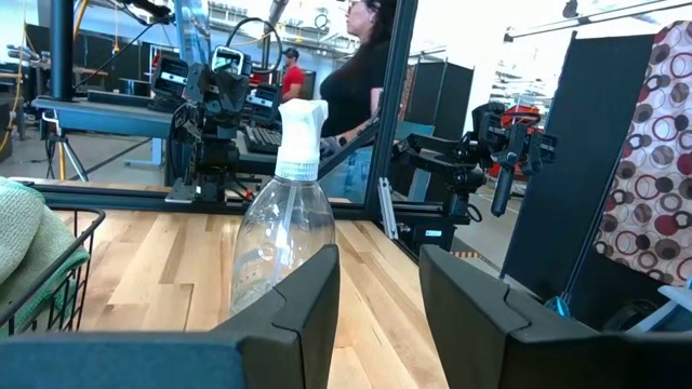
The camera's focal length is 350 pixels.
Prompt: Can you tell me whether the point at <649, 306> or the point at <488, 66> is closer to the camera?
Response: The point at <649, 306>

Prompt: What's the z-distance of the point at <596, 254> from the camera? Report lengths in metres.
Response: 2.20 m

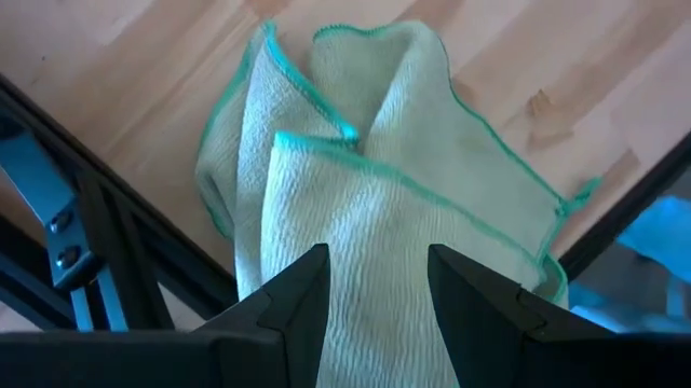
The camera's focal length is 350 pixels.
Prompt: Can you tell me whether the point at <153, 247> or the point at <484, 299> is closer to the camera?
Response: The point at <484, 299>

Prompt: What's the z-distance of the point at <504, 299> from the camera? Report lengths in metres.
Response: 0.07 m

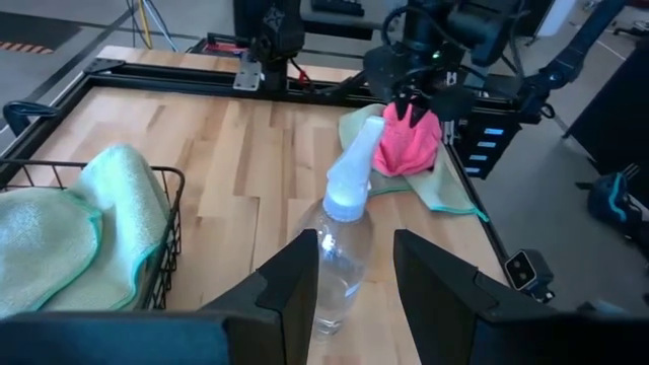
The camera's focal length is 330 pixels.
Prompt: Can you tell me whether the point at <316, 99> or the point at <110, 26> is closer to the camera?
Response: The point at <316, 99>

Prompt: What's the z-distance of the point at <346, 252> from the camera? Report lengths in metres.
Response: 0.27 m

